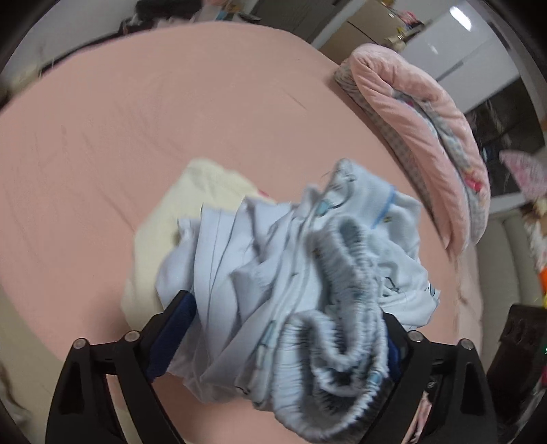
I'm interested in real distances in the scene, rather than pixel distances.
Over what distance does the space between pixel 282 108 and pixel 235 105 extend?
0.369 ft

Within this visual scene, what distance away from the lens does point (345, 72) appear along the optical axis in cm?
57.8

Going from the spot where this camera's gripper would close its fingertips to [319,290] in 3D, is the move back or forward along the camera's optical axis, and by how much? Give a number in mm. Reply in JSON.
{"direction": "back", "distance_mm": 40}

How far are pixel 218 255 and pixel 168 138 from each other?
7.97 inches

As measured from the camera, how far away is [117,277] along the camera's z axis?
15.4 centimetres

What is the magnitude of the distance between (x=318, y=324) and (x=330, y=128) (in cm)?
48.4

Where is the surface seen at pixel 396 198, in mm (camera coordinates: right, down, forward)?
(69, -20, 101)

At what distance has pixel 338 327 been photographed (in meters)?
0.077

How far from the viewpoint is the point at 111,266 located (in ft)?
0.504

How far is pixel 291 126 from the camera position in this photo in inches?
14.31

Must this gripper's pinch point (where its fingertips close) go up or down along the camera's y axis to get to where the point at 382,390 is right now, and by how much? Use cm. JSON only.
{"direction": "down", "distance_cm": 2.1}

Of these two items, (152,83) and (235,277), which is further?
(152,83)

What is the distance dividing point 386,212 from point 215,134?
0.249m

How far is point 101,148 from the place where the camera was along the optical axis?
17.5 centimetres

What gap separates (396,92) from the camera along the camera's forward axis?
0.483m

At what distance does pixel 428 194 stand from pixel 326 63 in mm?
754

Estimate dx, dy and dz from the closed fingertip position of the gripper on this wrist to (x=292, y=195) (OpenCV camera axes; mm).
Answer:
(32, -92, 169)

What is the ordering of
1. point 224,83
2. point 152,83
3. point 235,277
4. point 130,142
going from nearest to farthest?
point 235,277 → point 130,142 → point 152,83 → point 224,83

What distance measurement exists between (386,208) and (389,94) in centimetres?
66.7

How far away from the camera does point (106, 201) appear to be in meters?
0.167

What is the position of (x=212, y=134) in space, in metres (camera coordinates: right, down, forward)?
(-0.079, -0.140, 0.261)

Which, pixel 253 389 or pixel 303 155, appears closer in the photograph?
pixel 253 389

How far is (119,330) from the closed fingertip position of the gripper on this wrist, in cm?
14.1

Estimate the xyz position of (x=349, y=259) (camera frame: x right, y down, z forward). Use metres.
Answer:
(0.033, 0.010, 0.084)

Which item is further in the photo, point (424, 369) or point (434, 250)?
point (434, 250)

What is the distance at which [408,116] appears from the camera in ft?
1.613

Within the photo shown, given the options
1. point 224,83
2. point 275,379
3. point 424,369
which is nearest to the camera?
point 424,369
